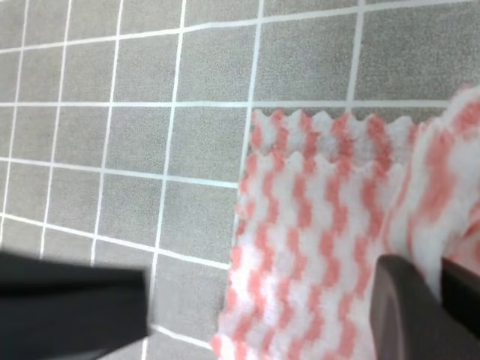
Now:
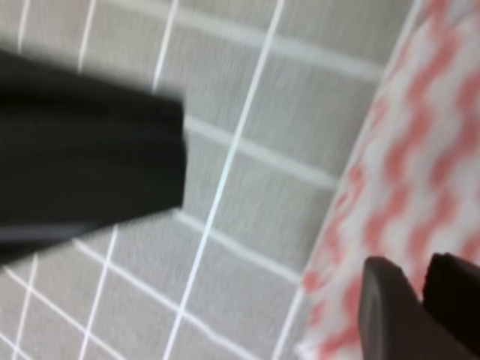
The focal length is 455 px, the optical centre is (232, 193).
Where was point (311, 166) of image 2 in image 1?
[208, 257]
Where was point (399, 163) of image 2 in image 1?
[261, 242]
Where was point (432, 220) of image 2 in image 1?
[290, 280]
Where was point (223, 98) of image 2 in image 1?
[143, 218]
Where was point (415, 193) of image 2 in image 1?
[275, 262]
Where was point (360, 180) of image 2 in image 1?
[240, 260]
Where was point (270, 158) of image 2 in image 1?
[181, 256]
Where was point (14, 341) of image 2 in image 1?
out of view
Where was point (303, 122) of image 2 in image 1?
[197, 225]
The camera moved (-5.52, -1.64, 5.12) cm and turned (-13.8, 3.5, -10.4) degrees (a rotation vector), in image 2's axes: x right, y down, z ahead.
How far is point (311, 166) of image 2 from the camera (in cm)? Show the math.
Same point in image 1: (208, 257)
Lens distortion: small
Without the rotation = (208, 257) rotated by (13.8, -3.5, 10.4) degrees = (179, 140)
Shift in x = 179 - 311 = -132 px
Pixels from centre = 179 - 232 = -53 px
Depth = (focal length * move right - pixels from centre * move ahead) / shift = (455 * (-5.52) - (-53) * 5.12) / (-132) = (-2511.6 - (-271.36)) / (-132) = -2240.24 / (-132) = 17.0 cm
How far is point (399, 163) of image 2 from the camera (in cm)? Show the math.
Same point in image 1: (261, 242)
Lens distortion: small
Without the rotation = (261, 242) rotated by (13.8, -3.5, 10.4) degrees = (234, 134)
Shift in x = 234 - 399 = -165 px
Pixels from centre = 234 - 232 = 2 px
Depth = (focal length * move right - pixels from centre * move ahead) / shift = (455 * (-5.52) - 2 * 5.12) / (-165) = (-2511.6 - 10.24) / (-165) = -2521.84 / (-165) = 15.3 cm
